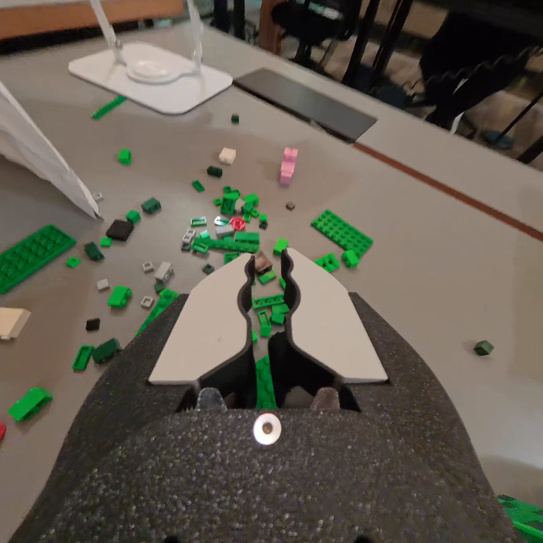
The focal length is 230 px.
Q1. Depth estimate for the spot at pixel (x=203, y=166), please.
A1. 286 mm or so.

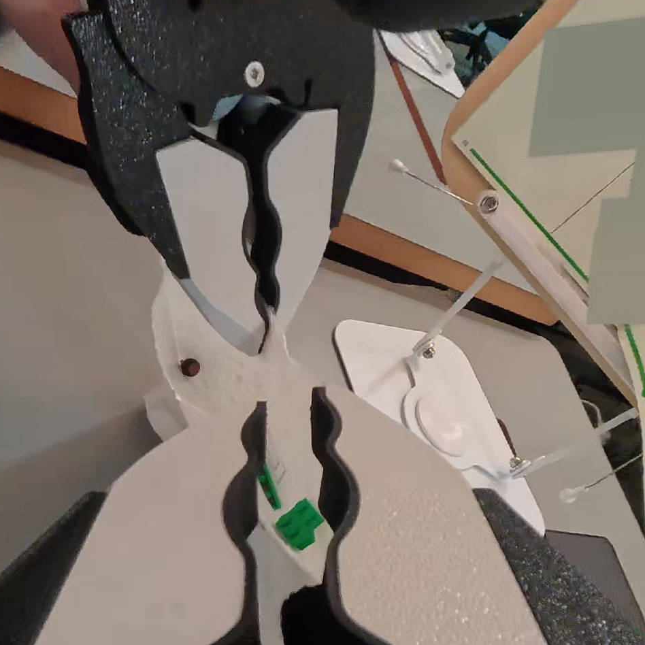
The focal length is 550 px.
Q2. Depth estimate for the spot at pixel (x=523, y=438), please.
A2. 546 mm or so.

